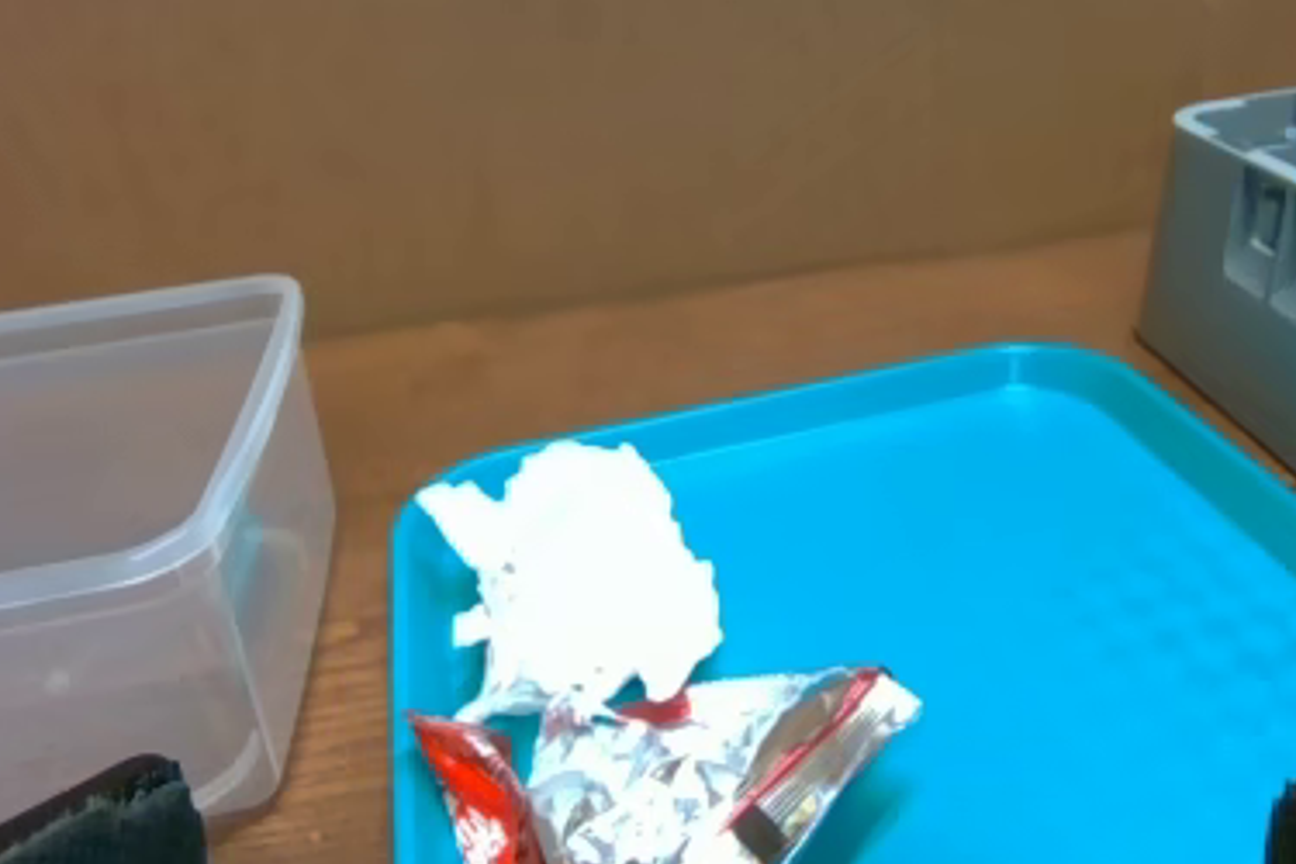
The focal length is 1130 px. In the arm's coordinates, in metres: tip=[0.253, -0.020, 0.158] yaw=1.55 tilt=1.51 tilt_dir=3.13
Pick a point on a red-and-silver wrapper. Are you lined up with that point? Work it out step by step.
Red-and-silver wrapper: pixel (682, 786)
Spot straight below the gripper: below the image
Error right in the image: about -0.024 m
Error up in the image: about 0.131 m
Image right, in the arm's axes = (cos(yaw), sin(yaw)) = (cos(1.55), sin(1.55)) = (0.021, 1.000)
Image up, in the arm's axes = (-sin(yaw), cos(yaw)) = (-1.000, 0.021)
Move = error right * image right + error up * image up = -0.024 * (0.021, 1.000) + 0.131 * (-1.000, 0.021) = (-0.132, -0.021) m
Target = tip + move = (0.253, -0.020) + (-0.132, -0.021) = (0.121, -0.041) m
Distance to move = sqrt((-0.132)^2 + (-0.021)^2) = 0.134 m
Lined up (within 0.02 m)? 0.134 >= 0.02, so no
